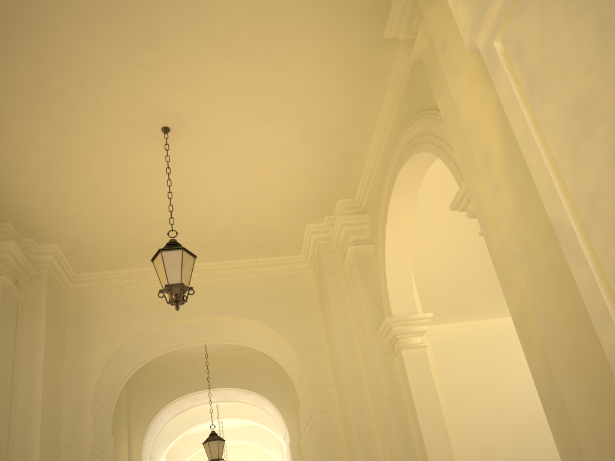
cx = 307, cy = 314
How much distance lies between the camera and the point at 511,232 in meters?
3.20

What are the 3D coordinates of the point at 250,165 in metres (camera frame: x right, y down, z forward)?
(-0.82, -2.13, 7.50)

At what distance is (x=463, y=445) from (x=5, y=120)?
12.0 metres

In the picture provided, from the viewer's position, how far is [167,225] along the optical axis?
27.8 feet

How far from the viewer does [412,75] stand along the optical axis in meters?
6.08

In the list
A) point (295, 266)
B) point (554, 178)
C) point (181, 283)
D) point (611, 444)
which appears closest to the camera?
point (554, 178)

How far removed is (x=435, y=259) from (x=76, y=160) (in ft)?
24.0

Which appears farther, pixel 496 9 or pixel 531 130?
pixel 496 9

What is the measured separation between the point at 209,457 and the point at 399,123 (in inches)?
308

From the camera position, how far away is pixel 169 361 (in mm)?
13669

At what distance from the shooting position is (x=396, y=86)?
6476 mm

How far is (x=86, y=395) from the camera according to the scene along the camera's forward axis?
8.67 m

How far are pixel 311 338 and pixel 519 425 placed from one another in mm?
7548

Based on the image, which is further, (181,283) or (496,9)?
(181,283)

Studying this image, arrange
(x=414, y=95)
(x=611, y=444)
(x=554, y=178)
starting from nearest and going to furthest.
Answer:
(x=554, y=178), (x=611, y=444), (x=414, y=95)

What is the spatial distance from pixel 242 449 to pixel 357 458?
730 inches

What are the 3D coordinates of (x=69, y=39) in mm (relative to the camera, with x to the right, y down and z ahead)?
(-2427, -2799, 5361)

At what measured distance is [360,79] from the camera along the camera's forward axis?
6415 mm

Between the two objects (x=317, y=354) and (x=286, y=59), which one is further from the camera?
(x=317, y=354)

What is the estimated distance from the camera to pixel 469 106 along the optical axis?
356 centimetres

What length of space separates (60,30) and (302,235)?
4974mm

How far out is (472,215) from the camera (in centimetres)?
477

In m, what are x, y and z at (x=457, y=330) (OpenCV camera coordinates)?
(4.26, 0.46, 14.95)
